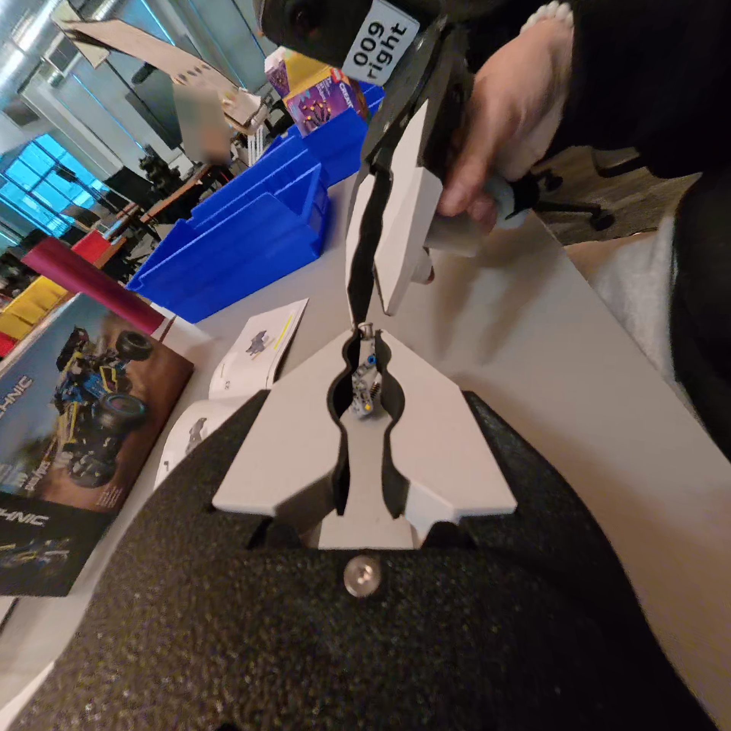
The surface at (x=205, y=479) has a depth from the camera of 6.9 cm.
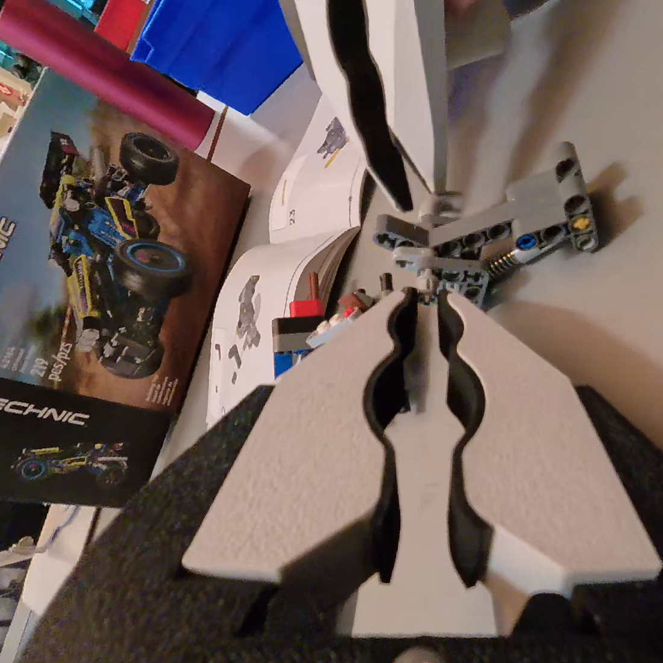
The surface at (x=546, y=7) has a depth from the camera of 19.6 cm.
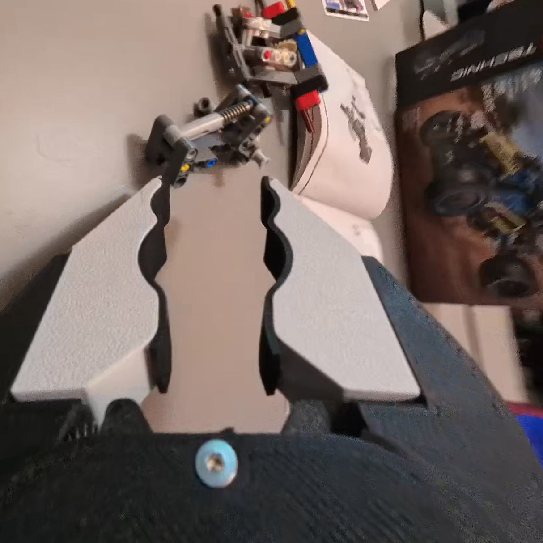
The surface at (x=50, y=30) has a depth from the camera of 12.1 cm.
